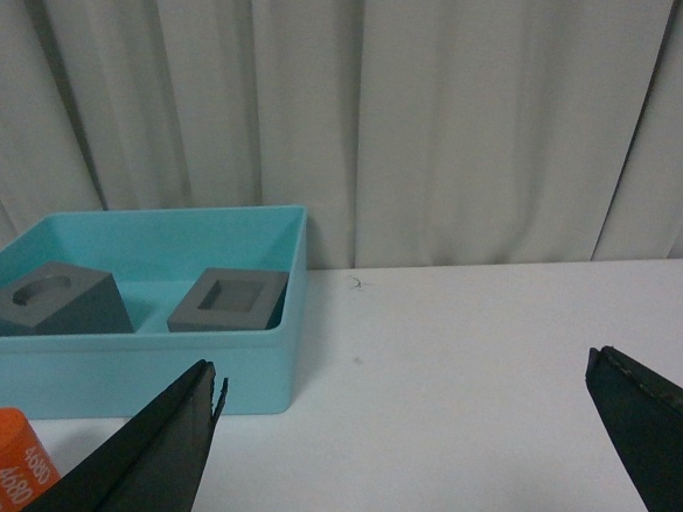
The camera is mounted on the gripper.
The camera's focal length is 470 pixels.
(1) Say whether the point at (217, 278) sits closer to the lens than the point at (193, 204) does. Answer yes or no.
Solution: yes
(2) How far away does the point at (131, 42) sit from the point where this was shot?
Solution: 46.7 cm
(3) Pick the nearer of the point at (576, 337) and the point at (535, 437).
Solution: the point at (535, 437)
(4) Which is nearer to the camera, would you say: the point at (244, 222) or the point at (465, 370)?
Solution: the point at (465, 370)
